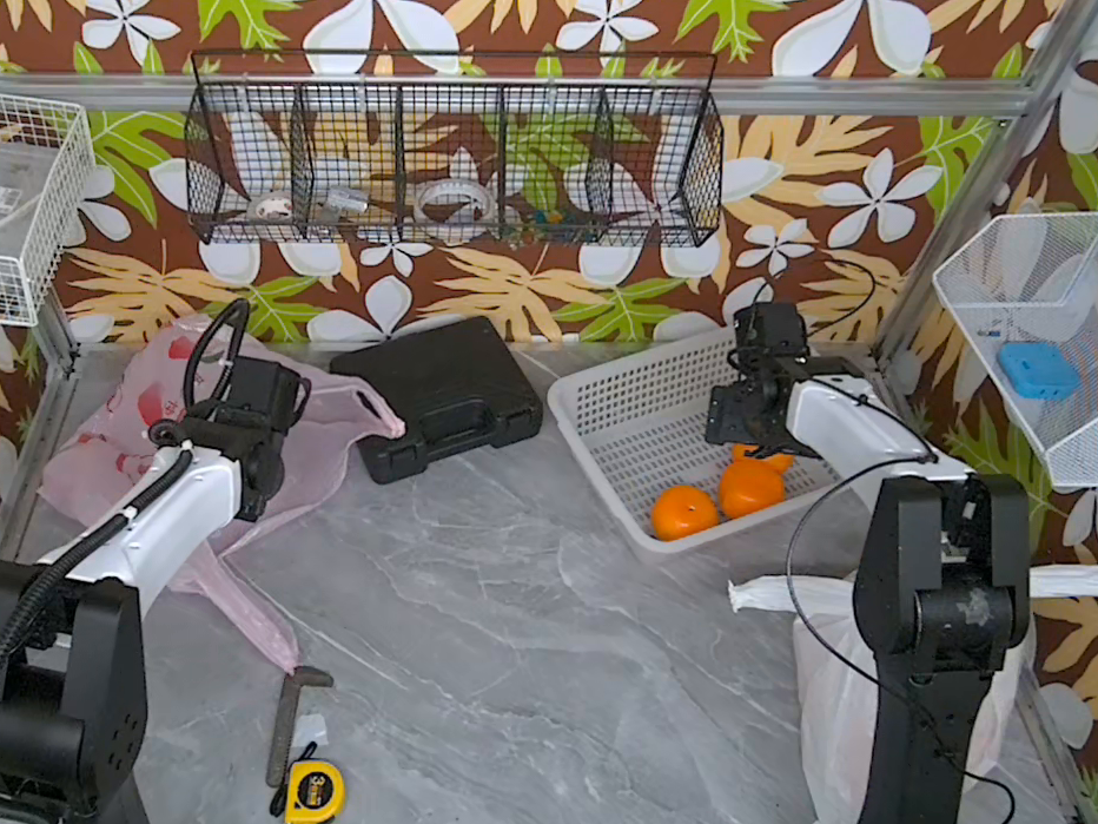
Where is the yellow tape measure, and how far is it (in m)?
(316, 796), 0.823 m
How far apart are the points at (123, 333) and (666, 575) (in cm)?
82.4
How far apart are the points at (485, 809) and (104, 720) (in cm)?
48.0
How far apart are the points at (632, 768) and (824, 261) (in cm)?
71.2
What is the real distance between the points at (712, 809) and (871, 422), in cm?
41.5
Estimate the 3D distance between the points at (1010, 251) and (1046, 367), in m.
0.252
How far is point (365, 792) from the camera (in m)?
0.850
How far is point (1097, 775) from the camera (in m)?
0.883
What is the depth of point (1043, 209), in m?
0.960
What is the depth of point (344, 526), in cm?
104.5
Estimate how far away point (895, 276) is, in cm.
117.7
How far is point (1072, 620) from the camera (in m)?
0.905
